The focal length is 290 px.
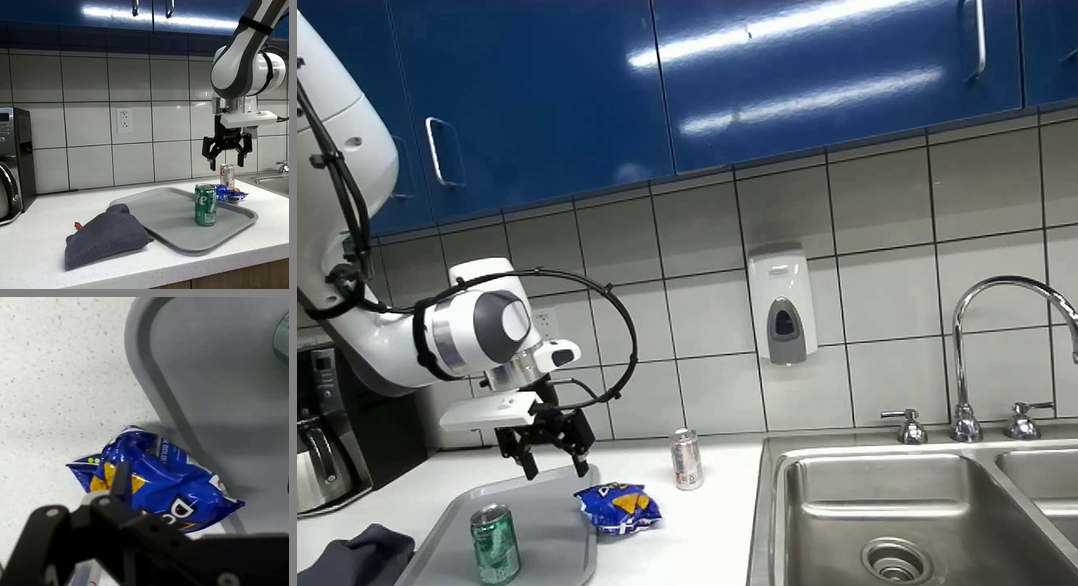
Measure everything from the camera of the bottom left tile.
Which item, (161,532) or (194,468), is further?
(194,468)

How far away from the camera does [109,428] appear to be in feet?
1.020

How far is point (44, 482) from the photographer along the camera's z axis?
0.354 metres

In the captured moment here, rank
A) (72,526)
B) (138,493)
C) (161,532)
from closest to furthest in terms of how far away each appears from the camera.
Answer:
(161,532) < (72,526) < (138,493)

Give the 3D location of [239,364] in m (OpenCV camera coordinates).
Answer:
(0.087, -0.071, 0.264)

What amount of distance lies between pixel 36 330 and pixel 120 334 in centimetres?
7.6

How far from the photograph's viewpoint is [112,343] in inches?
10.51

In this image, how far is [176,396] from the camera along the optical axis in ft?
0.931

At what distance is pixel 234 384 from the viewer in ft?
0.899

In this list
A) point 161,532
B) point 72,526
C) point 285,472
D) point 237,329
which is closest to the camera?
point 161,532

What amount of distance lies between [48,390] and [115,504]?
21.5 centimetres

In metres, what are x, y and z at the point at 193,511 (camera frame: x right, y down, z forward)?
(0.049, 0.070, 0.290)

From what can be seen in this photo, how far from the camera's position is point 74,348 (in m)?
0.272

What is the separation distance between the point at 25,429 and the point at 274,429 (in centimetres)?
26.1

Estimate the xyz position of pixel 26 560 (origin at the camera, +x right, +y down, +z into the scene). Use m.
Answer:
(-0.033, 0.034, 0.084)

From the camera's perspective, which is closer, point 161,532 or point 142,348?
point 161,532

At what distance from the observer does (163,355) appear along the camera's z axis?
0.869ft

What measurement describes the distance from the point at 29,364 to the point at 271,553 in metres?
0.268

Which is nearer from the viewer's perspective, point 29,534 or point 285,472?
point 29,534

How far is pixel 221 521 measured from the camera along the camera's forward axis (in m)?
0.342

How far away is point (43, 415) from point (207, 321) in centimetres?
18.7

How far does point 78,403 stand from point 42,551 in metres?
0.226

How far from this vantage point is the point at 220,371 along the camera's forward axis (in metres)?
0.268
